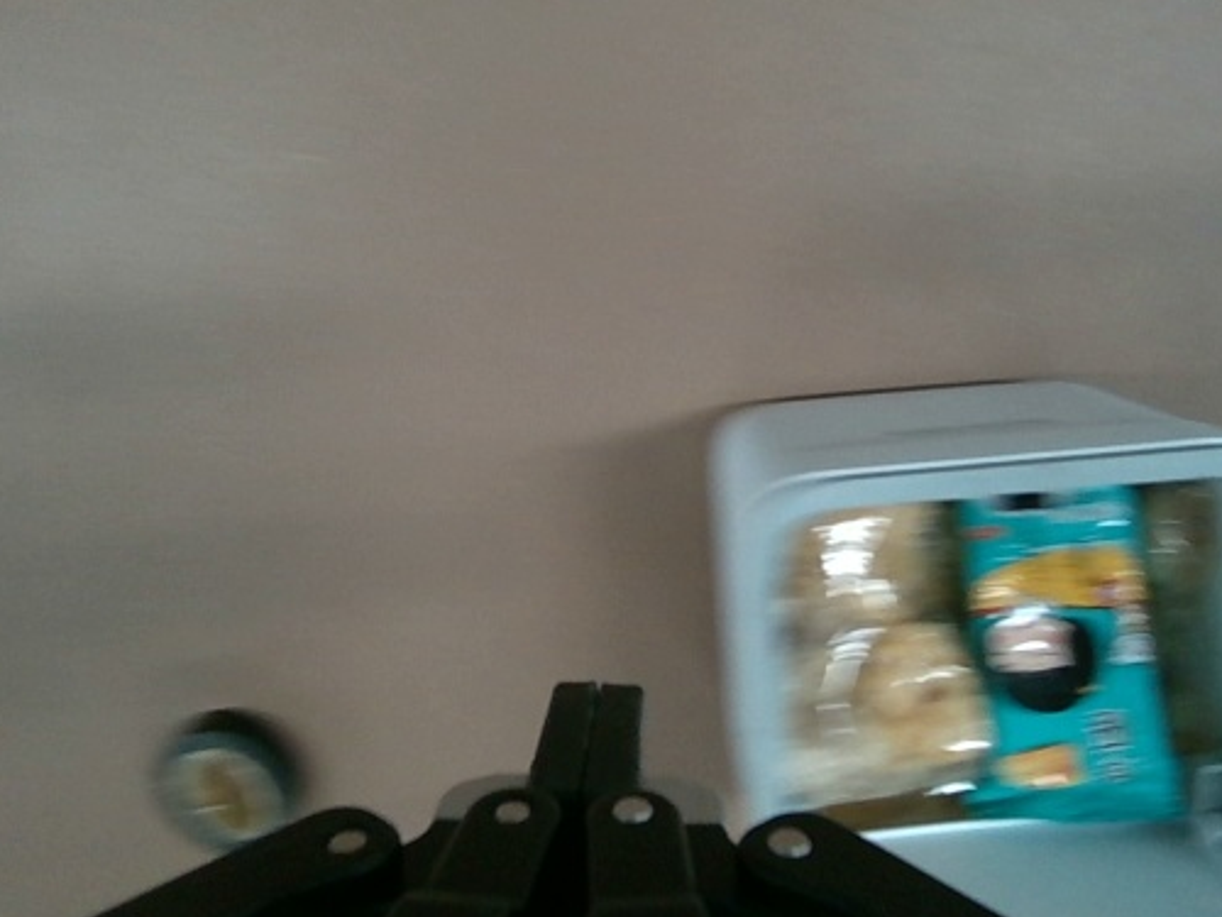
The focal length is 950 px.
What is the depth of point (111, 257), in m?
0.33
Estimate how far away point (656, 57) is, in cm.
32.1
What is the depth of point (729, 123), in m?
0.33
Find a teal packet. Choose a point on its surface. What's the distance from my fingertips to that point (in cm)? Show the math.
Where the fingertips would meet: pixel (595, 782), depth ~ 16.4 cm
Teal packet: pixel (1052, 561), depth ~ 28.1 cm
Ahead = object depth - fingertip depth = 28.1 - 16.4 = 11.7 cm
Right of the fingertips ~ 12.8 cm
Down from the fingertips ~ -2.1 cm
Distance = sqrt(ahead**2 + right**2 + down**2) = sqrt(11.7**2 + 12.8**2 + (-2.1)**2) = 17.5 cm
